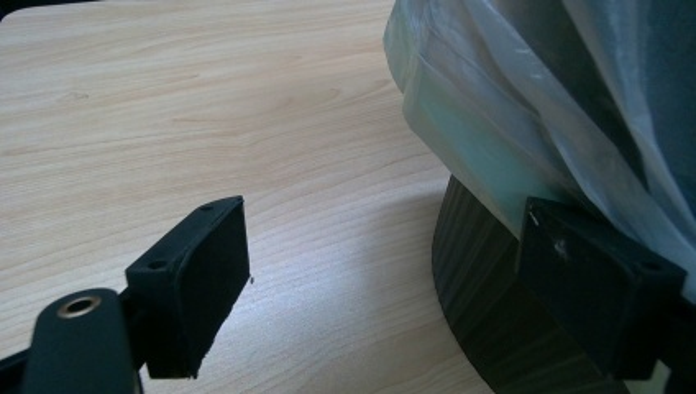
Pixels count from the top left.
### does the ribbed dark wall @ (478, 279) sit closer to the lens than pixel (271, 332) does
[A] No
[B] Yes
B

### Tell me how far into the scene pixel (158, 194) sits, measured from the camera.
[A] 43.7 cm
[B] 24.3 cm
B

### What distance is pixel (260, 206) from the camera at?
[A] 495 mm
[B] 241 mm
B

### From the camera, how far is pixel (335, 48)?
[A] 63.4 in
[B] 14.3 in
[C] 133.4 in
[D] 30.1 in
B

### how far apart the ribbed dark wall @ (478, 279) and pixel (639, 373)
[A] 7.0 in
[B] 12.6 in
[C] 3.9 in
C

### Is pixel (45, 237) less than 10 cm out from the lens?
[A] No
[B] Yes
A

